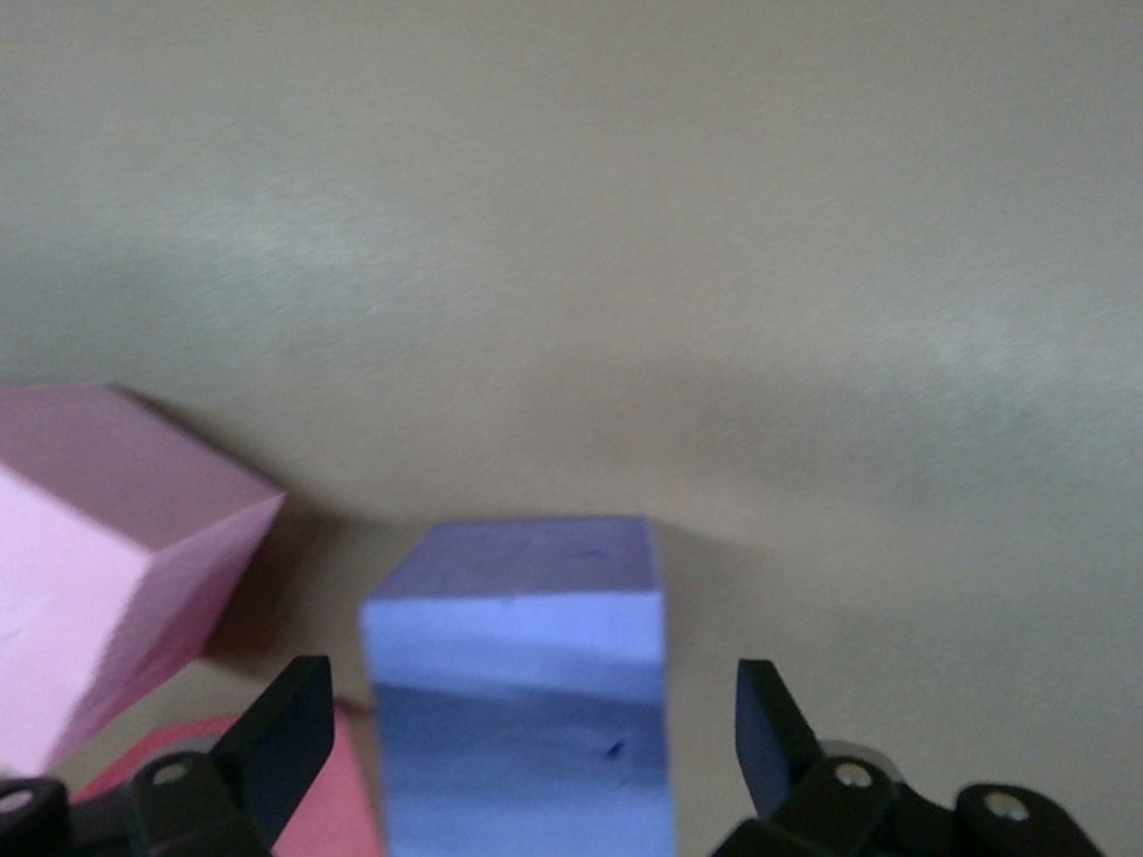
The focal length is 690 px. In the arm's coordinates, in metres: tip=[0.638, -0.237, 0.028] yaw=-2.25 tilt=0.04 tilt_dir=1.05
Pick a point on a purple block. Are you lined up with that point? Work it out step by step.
Purple block: pixel (520, 698)
Going straight down, the gripper lands at: (533, 697)
Offset right in the picture ≈ 0.001 m
Offset up in the picture ≈ 0.012 m
Picture right, in the arm's axes = (cos(yaw), sin(yaw)) = (cos(-2.25), sin(-2.25)) = (-0.628, -0.778)
Picture up, in the arm's axes = (-sin(yaw), cos(yaw)) = (0.778, -0.628)
Move = offset right × picture right + offset up × picture up = 0.001 × (-0.628, -0.778) + 0.012 × (0.778, -0.628) = (0.009, -0.008) m
Target = tip + move = (0.638, -0.237) + (0.009, -0.008) = (0.647, -0.245) m
Length of the move = √(0.009² + (-0.008)²) = 0.012 m
Lined up (within 0.02 m)? 0.012 < 0.02, so yes
